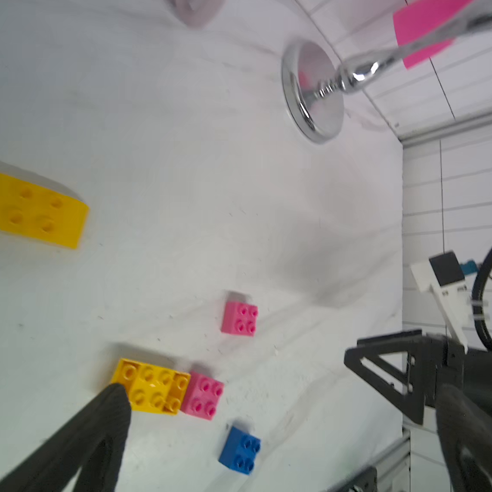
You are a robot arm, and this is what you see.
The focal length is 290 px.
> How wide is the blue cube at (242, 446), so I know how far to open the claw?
0.037 m
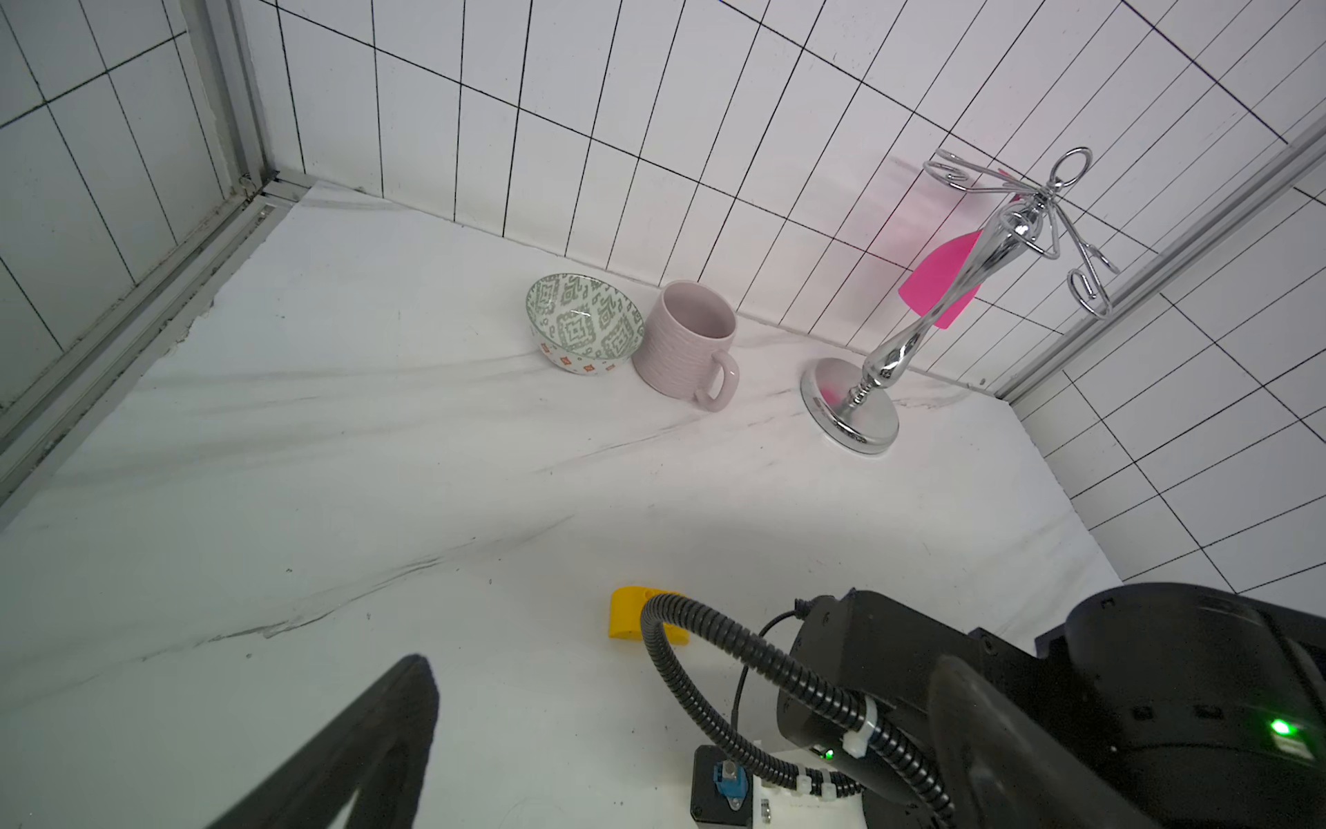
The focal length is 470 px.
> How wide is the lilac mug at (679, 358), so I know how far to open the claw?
0.092 m
